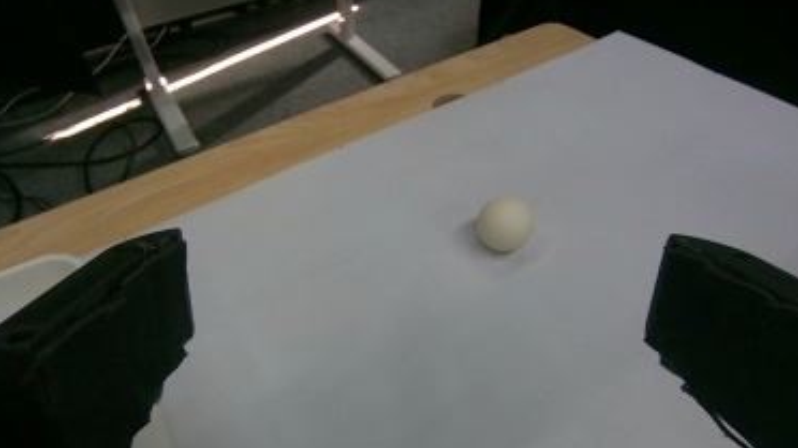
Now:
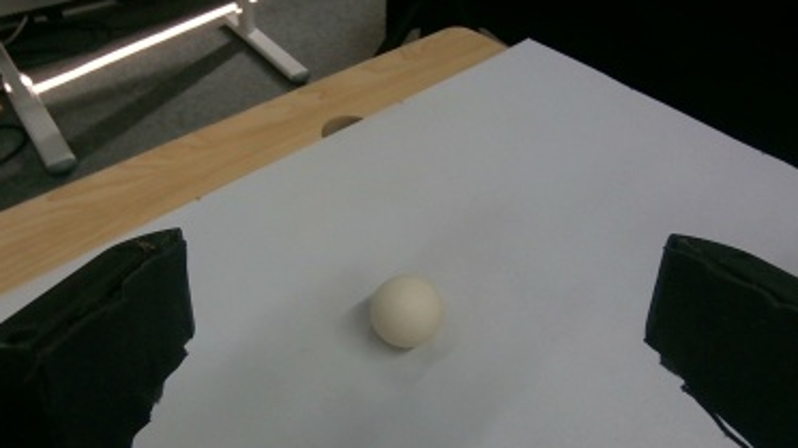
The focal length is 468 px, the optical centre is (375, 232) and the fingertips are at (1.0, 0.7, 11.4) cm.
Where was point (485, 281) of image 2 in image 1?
[568, 215]
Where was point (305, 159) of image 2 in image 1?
[421, 122]
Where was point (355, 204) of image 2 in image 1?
[461, 156]
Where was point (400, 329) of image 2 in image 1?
[500, 233]
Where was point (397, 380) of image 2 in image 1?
[495, 275]
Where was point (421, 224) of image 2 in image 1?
[515, 171]
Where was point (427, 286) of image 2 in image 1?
[522, 204]
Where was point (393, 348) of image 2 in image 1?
[494, 251]
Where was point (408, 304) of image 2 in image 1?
[506, 215]
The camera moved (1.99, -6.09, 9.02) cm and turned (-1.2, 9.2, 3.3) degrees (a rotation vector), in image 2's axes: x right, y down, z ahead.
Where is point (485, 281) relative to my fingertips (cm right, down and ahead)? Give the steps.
Match in image 1: (568, 215)
Lens distortion: small
With the camera's turn undone = (568, 215) rotated by (1.2, -9.2, -3.3) degrees = (484, 198)
Shift in y = 198 - 281 = -83 px
Pixels from centre = 198 - 232 = -34 px
Depth = (focal length * move down - pixels from centre * move ahead) / shift = (468 * (-6.09) - (-34) * 9.02) / (-83) = (-2850.12 - (-306.68)) / (-83) = -2543.44 / (-83) = 30.6 cm
Right of the camera = (x - centre x) * depth / focal length = (485 - 375) * 30.6 / 468 = 7.2 cm
Down from the camera = (y - centre y) * depth / focal length = (281 - 232) * 30.6 / 468 = 3.2 cm
From the fingertips = (right, down, depth) - fingertips = (7.2, 3.2, 30.6) - (1.0, 0.7, 11.4) = (6.2, 2.5, 19.2) cm
Would the fingertips close on that exact spot? no
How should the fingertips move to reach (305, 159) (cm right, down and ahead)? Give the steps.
Match in image 1: (421, 122)
Lens distortion: small
With the camera's turn undone = (421, 122) rotated by (1.2, -9.2, -3.3) degrees = (339, 111)
Shift in y = 111 - 159 = -48 px
Pixels from centre = 111 - 232 = -121 px
Depth = (focal length * move down - pixels from centre * move ahead) / shift = (468 * (-6.09) - (-121) * 9.02) / (-48) = (-2850.12 - (-1091.42)) / (-48) = -1758.7 / (-48) = 36.6 cm
Right of the camera = (x - centre x) * depth / focal length = (305 - 375) * 36.6 / 468 = -5.5 cm
Down from the camera = (y - centre y) * depth / focal length = (159 - 232) * 36.6 / 468 = -5.7 cm
From the fingertips = (right, down, depth) - fingertips = (-5.5, -5.7, 36.6) - (1.0, 0.7, 11.4) = (-6.5, -6.4, 25.2) cm
Would the fingertips close on that exact spot? no
